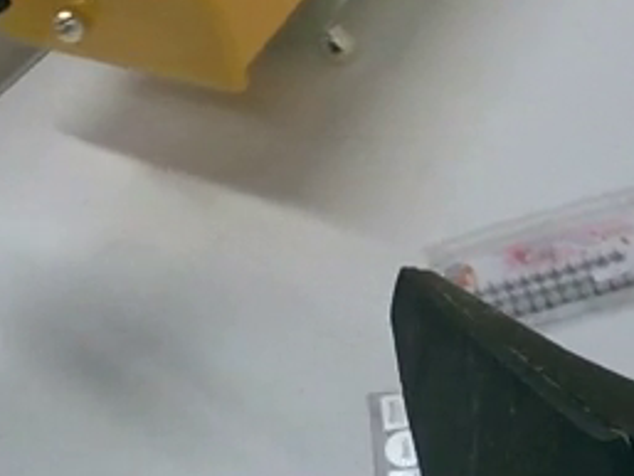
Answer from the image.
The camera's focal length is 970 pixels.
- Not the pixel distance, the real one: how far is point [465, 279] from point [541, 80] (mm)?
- Roughly 160 mm
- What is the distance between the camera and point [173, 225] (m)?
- Roughly 0.638 m
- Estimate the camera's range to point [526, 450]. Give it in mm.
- Roughly 104 mm
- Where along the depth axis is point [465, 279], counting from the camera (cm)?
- Roughly 55.4 cm
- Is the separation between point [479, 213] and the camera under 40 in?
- Yes
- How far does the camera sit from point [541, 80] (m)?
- Roughly 0.637 m
